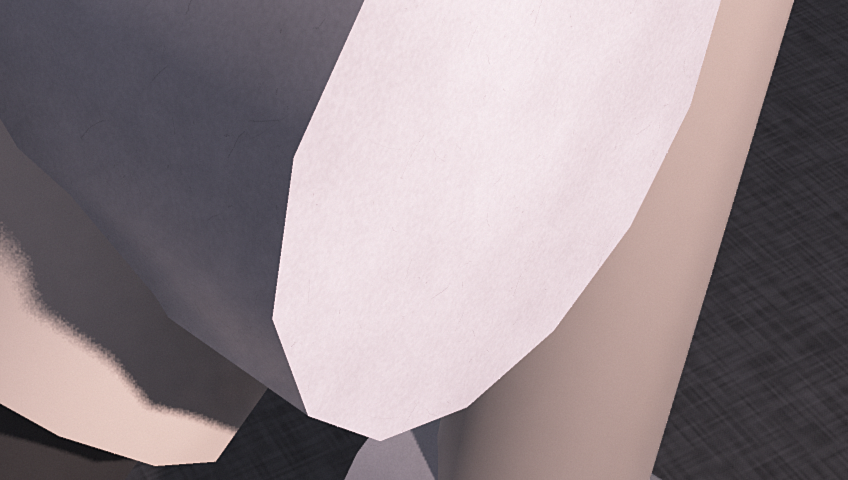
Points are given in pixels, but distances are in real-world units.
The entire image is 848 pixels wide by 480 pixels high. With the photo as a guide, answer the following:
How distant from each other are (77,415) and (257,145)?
2.59 inches

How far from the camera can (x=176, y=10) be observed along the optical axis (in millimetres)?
190

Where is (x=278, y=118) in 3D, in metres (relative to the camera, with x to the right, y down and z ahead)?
(-0.018, -0.015, 0.180)

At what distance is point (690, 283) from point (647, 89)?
250mm

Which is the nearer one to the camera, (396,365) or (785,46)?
(396,365)

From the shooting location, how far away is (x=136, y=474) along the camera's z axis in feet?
2.58

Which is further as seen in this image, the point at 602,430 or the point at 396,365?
the point at 602,430

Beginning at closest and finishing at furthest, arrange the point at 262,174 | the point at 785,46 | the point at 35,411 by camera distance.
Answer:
the point at 262,174, the point at 35,411, the point at 785,46

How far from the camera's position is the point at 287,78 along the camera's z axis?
0.18 metres

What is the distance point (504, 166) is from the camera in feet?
0.73

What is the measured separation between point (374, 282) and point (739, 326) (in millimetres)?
691

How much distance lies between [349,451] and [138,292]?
588 mm

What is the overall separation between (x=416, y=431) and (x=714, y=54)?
0.21m

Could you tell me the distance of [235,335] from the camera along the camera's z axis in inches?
8.17

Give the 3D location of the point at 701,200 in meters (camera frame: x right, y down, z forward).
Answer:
(0.087, -0.012, 0.466)

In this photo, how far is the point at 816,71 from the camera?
1056mm

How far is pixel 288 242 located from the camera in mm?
186

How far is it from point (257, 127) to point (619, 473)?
14.63 inches

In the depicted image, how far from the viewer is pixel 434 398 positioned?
23.9cm

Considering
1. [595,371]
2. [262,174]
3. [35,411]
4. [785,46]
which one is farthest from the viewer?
[785,46]

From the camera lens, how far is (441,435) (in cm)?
56.6

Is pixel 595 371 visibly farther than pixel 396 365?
Yes

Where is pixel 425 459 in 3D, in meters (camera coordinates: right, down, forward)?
(0.001, 0.084, 0.572)
